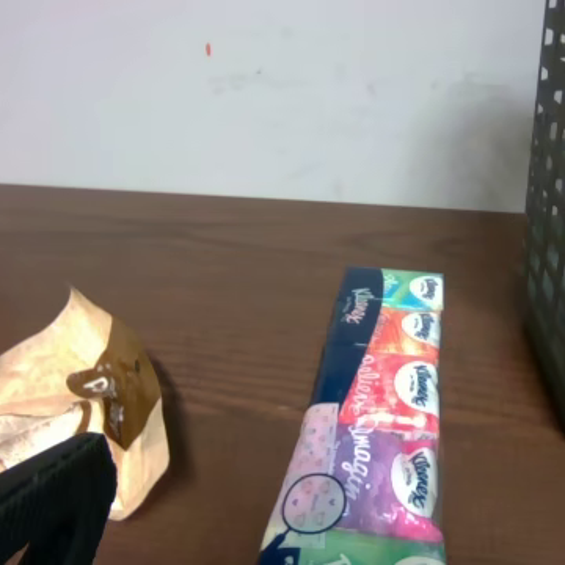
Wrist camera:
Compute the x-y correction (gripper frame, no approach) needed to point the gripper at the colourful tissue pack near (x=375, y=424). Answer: Right 1.0 centimetres, down 9.6 centimetres.
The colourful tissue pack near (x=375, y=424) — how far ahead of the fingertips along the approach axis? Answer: 11.8 centimetres.
